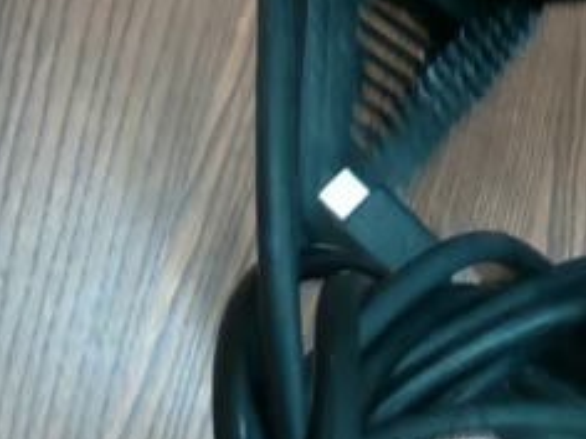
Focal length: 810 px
From the camera, how far is the surface at (6, 274), in meters? Reply in plain English. The distance between the lens and the surface at (6, 274) is 0.347 m.
How long would a straight line from the surface at (28, 437) to the surface at (517, 172) be, in meters? Reply in plain English. Taking depth into account, the surface at (28, 437) and the surface at (517, 172) are 0.257 m apart.
Where along the depth axis is the surface at (142, 172), counting from the camera, in meters? Reply in plain English. From the lens, the surface at (142, 172) is about 0.369 m away.
